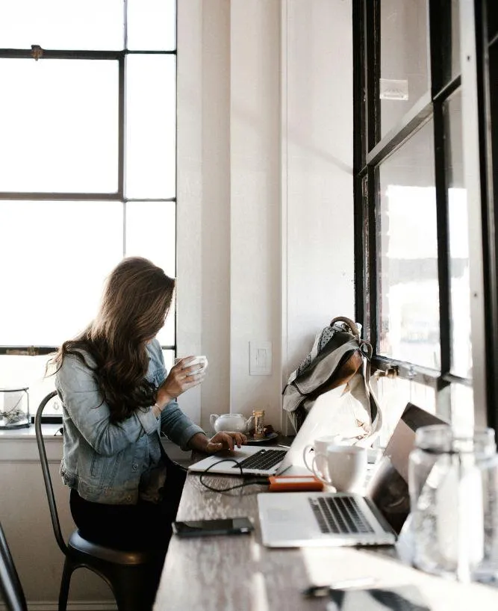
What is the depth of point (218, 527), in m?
1.069
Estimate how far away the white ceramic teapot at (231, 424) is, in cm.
204.3
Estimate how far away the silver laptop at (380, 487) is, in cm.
111.4
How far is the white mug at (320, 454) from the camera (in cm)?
133.8
